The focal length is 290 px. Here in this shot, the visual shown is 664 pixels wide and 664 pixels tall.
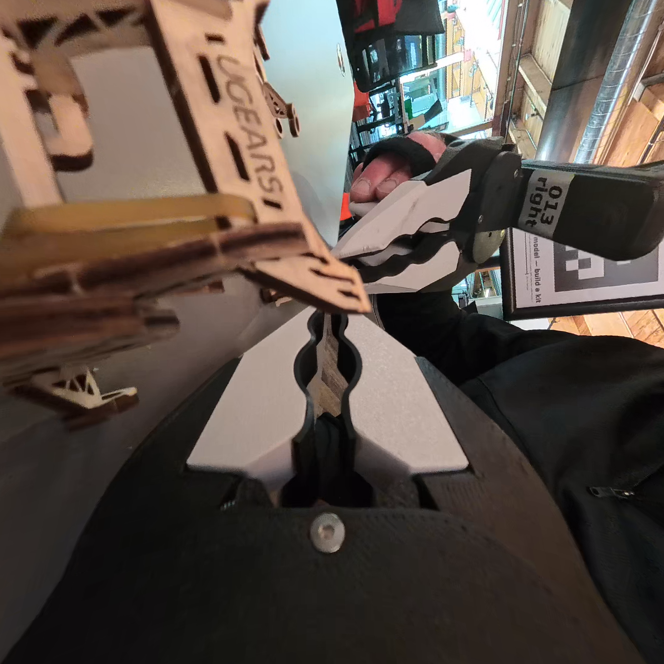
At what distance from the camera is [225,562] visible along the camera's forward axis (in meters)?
0.046

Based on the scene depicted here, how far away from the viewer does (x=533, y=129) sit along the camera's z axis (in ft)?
15.426

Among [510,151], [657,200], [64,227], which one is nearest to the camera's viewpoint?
[64,227]

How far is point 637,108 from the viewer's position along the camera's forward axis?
10.228 feet

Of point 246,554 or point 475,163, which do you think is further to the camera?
point 475,163

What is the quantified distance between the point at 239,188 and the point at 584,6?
483.1 cm

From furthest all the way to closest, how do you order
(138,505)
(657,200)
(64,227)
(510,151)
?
(510,151) > (657,200) > (138,505) > (64,227)

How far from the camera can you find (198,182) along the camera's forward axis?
114 millimetres

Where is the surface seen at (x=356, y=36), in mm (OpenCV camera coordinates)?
(153, -1878, 1824)

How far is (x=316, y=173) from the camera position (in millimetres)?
255

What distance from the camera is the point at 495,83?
492.7cm

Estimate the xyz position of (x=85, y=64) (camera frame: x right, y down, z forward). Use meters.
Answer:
(-0.067, -0.073, 0.077)

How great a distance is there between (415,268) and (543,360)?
24.6 centimetres

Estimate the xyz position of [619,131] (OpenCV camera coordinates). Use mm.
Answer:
(3314, -2322, 3361)

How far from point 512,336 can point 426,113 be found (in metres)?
4.833

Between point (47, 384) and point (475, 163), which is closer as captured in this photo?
point (47, 384)

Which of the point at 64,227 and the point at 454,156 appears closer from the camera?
the point at 64,227

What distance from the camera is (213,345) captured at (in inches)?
4.49

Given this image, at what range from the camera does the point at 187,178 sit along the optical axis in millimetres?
109

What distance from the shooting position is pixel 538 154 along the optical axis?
391.4 cm

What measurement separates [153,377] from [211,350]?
27 millimetres

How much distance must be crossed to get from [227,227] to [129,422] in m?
0.074
